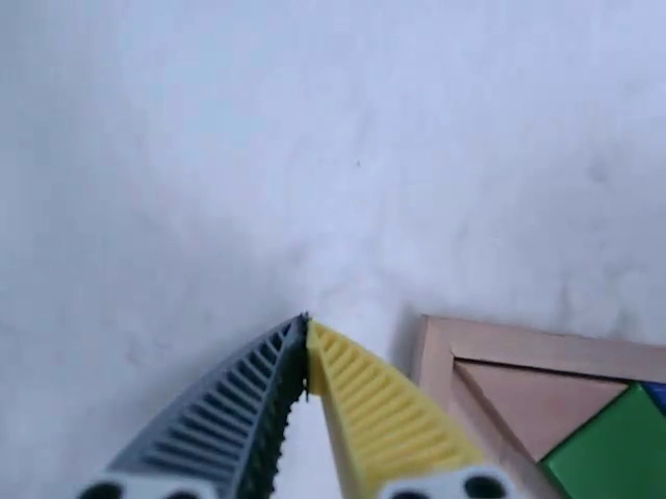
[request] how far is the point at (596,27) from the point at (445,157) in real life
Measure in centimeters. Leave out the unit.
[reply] 5.3
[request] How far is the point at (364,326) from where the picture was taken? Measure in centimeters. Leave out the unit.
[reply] 12.4
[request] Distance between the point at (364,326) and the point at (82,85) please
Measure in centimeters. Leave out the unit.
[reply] 9.5
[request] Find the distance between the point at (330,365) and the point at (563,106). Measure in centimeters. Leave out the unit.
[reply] 9.1
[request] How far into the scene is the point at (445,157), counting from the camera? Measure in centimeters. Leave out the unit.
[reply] 12.5
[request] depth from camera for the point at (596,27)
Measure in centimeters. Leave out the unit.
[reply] 12.6
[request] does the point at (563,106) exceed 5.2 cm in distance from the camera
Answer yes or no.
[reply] Yes
